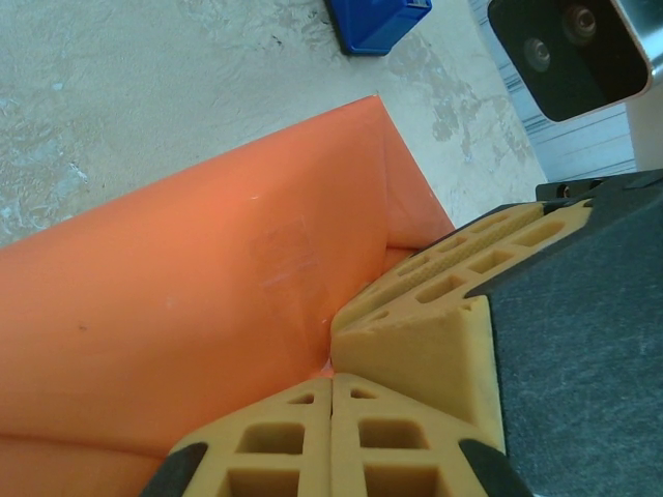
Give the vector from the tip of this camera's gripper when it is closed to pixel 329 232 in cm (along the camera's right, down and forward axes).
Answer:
(0.0, -3.8, 1.6)

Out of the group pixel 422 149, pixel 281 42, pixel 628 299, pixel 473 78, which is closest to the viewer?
pixel 628 299

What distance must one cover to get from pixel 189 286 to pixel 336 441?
4.1 centimetres

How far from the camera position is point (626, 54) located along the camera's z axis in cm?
9.6

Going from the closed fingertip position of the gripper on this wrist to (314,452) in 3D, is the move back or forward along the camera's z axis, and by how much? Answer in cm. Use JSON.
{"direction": "back", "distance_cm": 3.3}

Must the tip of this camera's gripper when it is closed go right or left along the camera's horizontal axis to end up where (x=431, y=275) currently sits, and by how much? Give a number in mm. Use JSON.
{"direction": "right", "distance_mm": 25}

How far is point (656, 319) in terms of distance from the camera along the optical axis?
2.62 inches

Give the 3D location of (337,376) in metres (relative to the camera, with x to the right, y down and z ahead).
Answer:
(0.002, 0.029, 0.090)

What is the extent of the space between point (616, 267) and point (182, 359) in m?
0.079

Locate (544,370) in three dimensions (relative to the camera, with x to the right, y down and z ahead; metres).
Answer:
(0.036, 0.021, 0.066)

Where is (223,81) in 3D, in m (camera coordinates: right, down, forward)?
(-0.071, -0.113, 0.275)

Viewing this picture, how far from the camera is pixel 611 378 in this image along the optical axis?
0.220 feet

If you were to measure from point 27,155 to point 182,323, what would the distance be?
6.99 inches

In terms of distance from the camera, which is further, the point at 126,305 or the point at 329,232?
the point at 329,232

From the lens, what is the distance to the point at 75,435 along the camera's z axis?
6.8 cm

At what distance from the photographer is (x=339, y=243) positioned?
112 mm

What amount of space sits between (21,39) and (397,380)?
0.812ft

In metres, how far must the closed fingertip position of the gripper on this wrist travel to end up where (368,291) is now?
0.030

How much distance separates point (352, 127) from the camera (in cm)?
12.4

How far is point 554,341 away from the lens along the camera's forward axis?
66 millimetres

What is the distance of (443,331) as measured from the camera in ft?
0.228

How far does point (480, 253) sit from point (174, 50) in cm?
24.7

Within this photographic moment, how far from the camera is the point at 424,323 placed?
0.240 feet

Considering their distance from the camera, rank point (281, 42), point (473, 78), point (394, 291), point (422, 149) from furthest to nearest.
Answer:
point (473, 78)
point (422, 149)
point (281, 42)
point (394, 291)

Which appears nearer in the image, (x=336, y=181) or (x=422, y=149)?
(x=336, y=181)

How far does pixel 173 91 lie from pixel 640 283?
25.8cm

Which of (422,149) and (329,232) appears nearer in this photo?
(329,232)
